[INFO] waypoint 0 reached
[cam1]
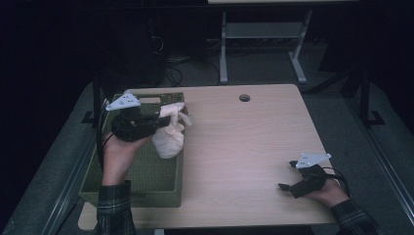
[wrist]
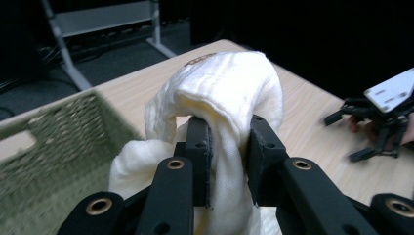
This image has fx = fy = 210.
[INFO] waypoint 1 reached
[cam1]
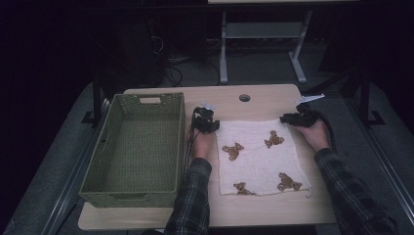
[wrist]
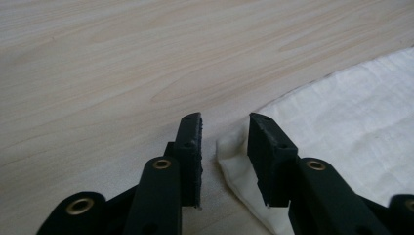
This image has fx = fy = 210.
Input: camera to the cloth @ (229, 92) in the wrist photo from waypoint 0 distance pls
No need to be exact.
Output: about 10 cm
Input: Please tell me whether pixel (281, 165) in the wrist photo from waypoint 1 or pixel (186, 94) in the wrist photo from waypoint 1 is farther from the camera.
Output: pixel (186, 94) in the wrist photo from waypoint 1
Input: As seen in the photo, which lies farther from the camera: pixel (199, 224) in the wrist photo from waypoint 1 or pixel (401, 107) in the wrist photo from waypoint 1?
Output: pixel (401, 107) in the wrist photo from waypoint 1
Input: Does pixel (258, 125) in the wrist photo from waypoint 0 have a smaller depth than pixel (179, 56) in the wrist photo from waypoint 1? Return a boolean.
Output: true
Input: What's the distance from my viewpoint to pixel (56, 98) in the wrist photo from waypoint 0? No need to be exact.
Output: about 139 cm
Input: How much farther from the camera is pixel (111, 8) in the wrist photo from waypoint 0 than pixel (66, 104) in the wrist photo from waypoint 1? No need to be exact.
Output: 144 cm
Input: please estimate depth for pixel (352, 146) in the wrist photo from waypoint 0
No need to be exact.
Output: about 44 cm
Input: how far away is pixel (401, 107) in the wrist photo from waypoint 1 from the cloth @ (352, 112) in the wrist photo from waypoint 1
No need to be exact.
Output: about 4 cm
